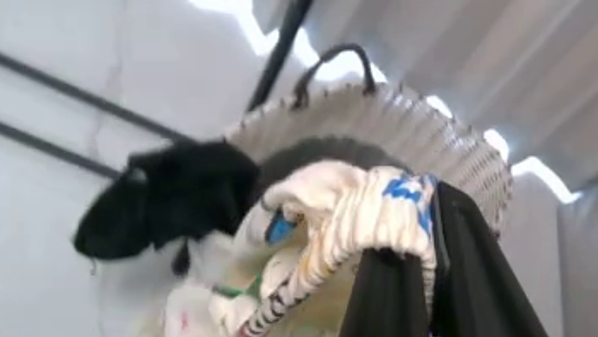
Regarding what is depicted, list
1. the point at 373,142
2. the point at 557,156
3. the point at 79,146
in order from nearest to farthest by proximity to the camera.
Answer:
the point at 373,142 → the point at 79,146 → the point at 557,156

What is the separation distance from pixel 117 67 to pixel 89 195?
0.33 m

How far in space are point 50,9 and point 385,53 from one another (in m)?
0.78

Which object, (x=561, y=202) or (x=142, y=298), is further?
(x=561, y=202)

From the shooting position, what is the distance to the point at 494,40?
1.34 m

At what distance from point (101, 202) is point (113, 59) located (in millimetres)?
692

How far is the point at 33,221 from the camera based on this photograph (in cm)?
103.6

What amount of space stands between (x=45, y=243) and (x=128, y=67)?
44.7 cm

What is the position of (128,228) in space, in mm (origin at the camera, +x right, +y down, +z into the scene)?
(-187, 68, 649)

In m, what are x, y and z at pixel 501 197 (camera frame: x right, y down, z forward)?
(0.326, 0.046, 0.855)

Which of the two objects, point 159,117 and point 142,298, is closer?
point 142,298

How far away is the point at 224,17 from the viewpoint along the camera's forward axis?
1.46 metres

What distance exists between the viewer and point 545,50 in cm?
130.1

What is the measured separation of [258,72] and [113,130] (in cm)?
38.9

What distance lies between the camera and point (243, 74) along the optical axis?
1.39 metres

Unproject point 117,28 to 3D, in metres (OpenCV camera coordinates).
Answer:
(-0.399, -0.310, 1.330)

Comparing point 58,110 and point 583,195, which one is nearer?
point 58,110

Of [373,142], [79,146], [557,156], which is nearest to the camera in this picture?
[373,142]

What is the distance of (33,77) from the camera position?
46.65 inches

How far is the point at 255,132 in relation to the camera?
0.76 m

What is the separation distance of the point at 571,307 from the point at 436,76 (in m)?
0.71

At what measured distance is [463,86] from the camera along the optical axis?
145.9cm

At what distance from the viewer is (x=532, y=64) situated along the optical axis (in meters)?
1.34
